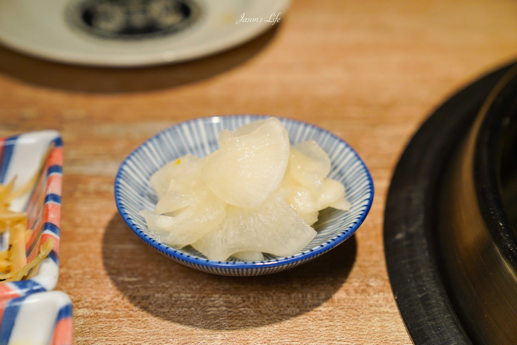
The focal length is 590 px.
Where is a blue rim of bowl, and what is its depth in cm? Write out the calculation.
Position in the image: (246, 265)
Opposite edges: (118, 211), (368, 211)
Size in the image = 368 - 118 = 250 px
Real size ≈ 9.5 cm
Distance = focal length * real size / size in the image = 590 * 9.5 / 250 = 22.4 cm
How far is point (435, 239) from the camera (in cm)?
26.6
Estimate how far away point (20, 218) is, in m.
0.250
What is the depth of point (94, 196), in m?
0.302
